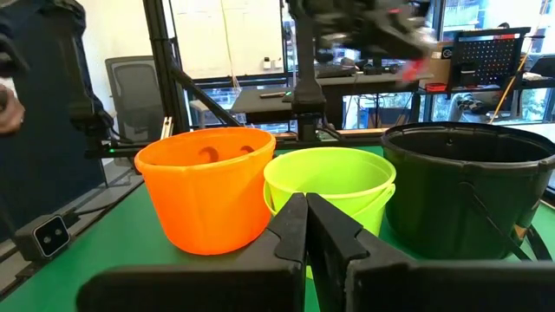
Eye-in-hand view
| lateral correction for the black bucket at <474, 167> | Right. |
| lateral correction for the green bucket at <348, 174> | Right. |
| lateral correction for the orange bucket at <201, 167> | Left. |
| fingertip plane to the orange bucket at <201, 167> | 17.3 centimeters. |
| jaw tips to the black bucket at <474, 167> forward along the approach axis | 13.7 centimeters. |
